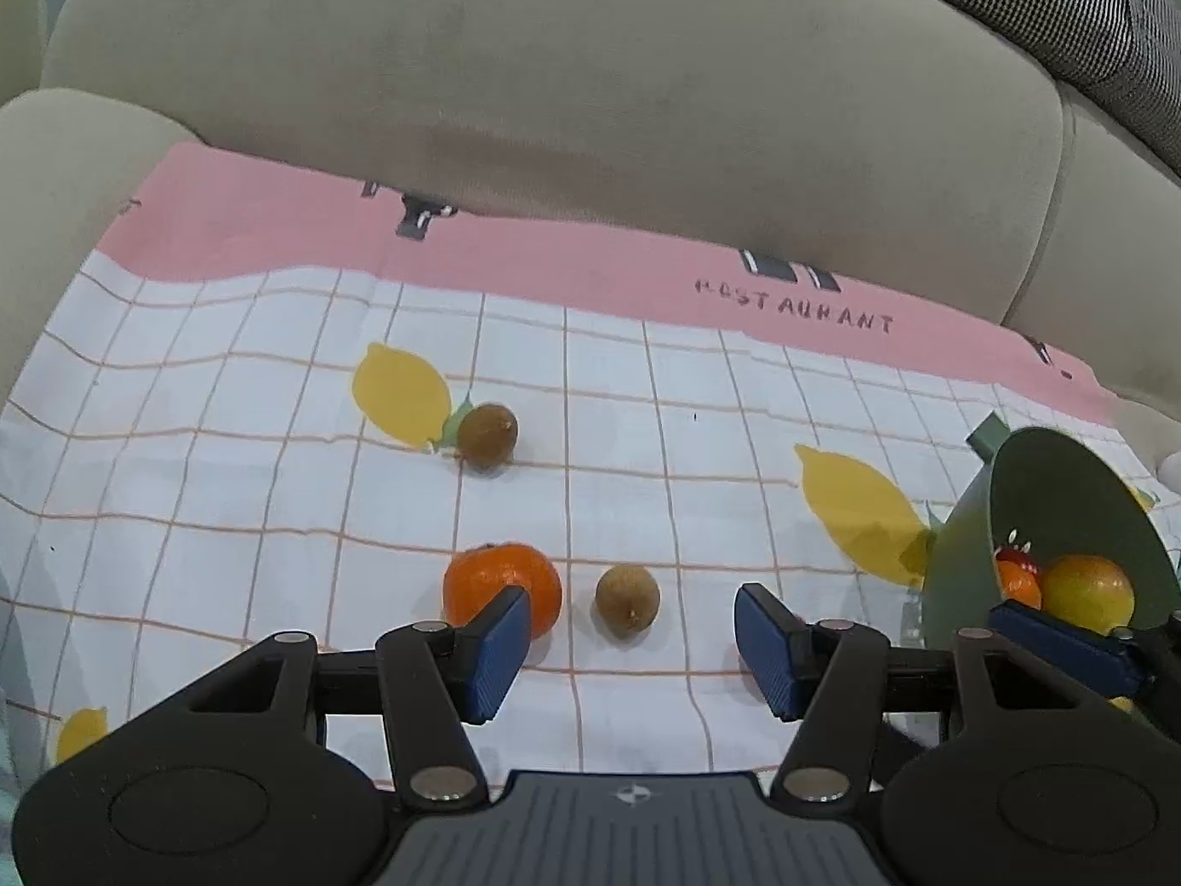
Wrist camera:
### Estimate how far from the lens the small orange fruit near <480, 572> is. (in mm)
Looks like 212 mm.

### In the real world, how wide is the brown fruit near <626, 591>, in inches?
The brown fruit near <626, 591>: about 1.0 in.

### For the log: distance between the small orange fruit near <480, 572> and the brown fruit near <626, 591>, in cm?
Roughly 5.9 cm.

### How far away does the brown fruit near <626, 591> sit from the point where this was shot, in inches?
Close to 9.4 in.

